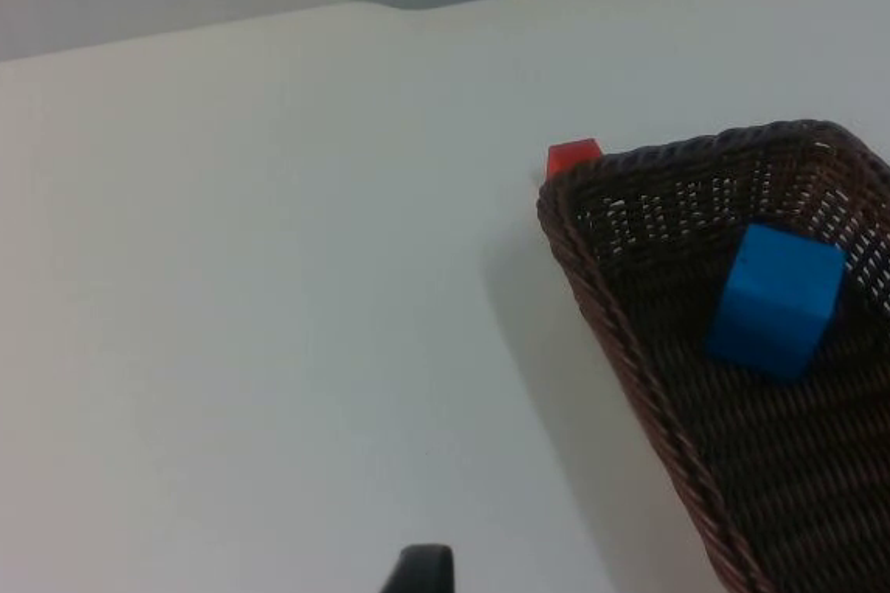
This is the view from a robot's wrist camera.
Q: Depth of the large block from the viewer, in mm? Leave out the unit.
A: 454
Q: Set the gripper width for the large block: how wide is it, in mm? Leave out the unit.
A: 51
